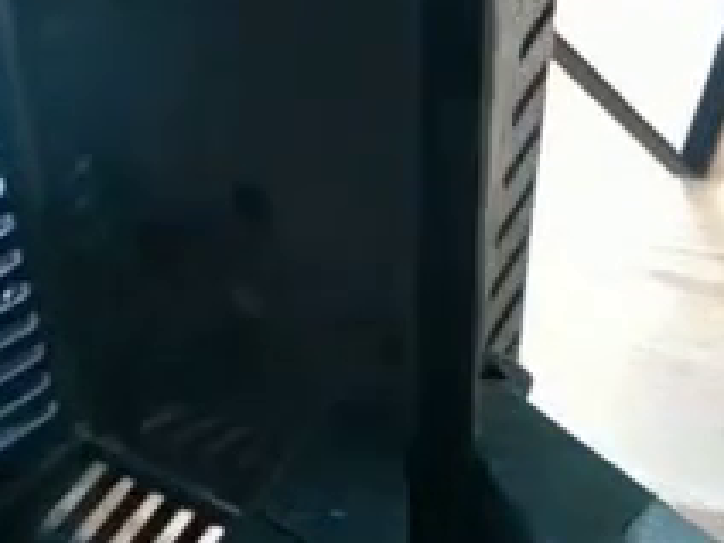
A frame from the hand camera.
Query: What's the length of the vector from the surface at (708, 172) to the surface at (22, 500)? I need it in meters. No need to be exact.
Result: 0.28
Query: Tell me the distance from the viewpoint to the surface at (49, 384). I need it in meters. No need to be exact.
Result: 0.17
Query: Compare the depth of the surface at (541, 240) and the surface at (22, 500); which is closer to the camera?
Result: surface at (22, 500)
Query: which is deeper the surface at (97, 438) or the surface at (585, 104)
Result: surface at (585, 104)
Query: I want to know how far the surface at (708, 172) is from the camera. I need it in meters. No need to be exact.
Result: 0.38
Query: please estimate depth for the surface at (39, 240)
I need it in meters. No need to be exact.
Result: 0.17
